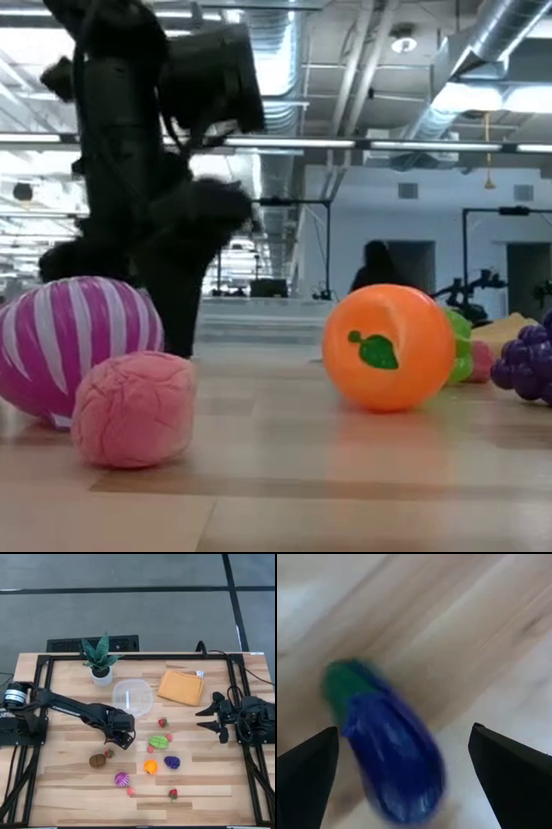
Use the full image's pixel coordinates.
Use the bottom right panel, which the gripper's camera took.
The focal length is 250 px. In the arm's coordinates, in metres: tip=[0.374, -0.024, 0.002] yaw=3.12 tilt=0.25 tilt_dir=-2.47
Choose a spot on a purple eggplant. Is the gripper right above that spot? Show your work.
Purple eggplant: at (388, 748)
Where the gripper would land: (402, 737)
Offset right in the picture ≈ -0.010 m
Offset up in the picture ≈ 0.004 m
Picture right, in the arm's axes = (cos(yaw), sin(yaw)) = (cos(3.12), sin(3.12)) = (-1.000, 0.022)
Picture up, in the arm's axes = (-sin(yaw), cos(yaw)) = (-0.022, -1.000)
Move = offset right × picture right + offset up × picture up = -0.010 × (-1.000, 0.022) + 0.004 × (-0.022, -1.000) = (0.010, -0.004) m
New position = tip + move = (0.374, -0.024) + (0.010, -0.004) = (0.384, -0.028) m
Distance to move = √(0.010² + (-0.004)²) = 0.011 m
Lined up (within 0.02 m)? 0.011 < 0.02, so yes
